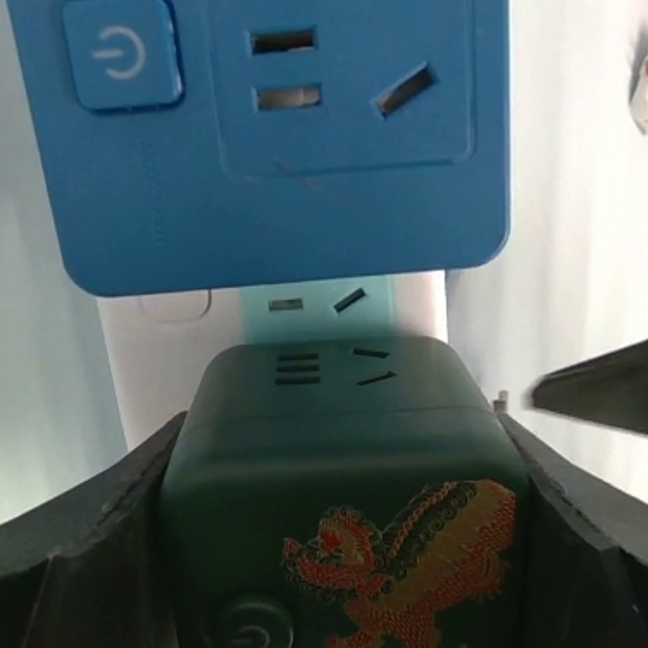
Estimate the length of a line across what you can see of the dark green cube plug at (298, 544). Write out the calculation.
Actual size ≈ 5.0 cm
Endpoints: (166, 552), (520, 531)
Size in the image = √((520 - 166)² + (552 - 531)²) = 355 px
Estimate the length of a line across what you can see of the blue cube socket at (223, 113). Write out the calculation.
Actual size ≈ 7.2 cm
Endpoints: (33, 113), (507, 113)
Size in the image = 507 - 33 = 474 px
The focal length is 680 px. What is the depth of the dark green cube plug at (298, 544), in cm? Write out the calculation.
Depth = focal length × actual size / size in the image = 680 × 5.0 / 355 = 9.6 cm
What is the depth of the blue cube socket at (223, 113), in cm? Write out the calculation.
Depth = focal length × actual size / size in the image = 680 × 7.2 / 474 = 10.3 cm
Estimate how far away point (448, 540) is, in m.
0.095
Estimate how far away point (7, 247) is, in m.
0.158
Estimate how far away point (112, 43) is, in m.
0.097
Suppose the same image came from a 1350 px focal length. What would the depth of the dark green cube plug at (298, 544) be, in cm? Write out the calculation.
Depth = focal length × actual size / size in the image = 1350 × 5.0 / 355 = 19.0 cm
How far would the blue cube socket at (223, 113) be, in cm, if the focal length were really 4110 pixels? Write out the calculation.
Depth = focal length × actual size / size in the image = 4110 × 7.2 / 474 = 62.4 cm
